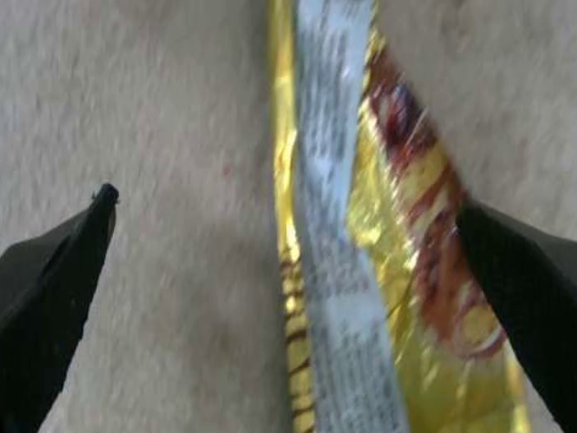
farther target (the spot at [437, 380], the spot at [46, 337]) = spot at [437, 380]
farther of the spot at [429, 36] and the yellow wrapper near [364, 250] = spot at [429, 36]
far object the spot at [351, 2] vs the spot at [98, 247] = spot at [351, 2]
viewer distance to the spot at [184, 192] (meters) = 0.157
lens-to-spot at [538, 192] distance (meters) = 0.172
